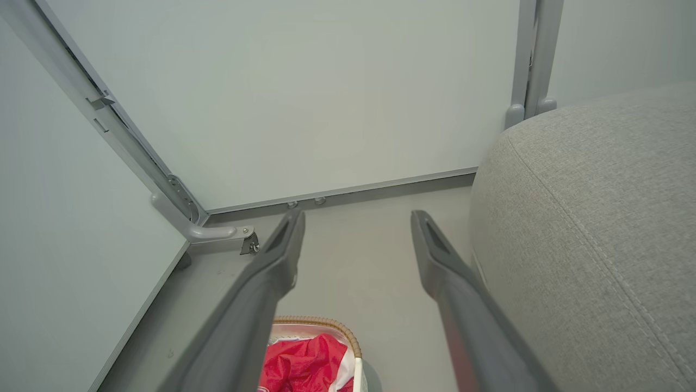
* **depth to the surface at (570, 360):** 21.0 centimeters
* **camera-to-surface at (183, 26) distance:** 54.4 centimeters
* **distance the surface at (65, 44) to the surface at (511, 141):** 93.6 centimeters
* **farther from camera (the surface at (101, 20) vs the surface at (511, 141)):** the surface at (101, 20)
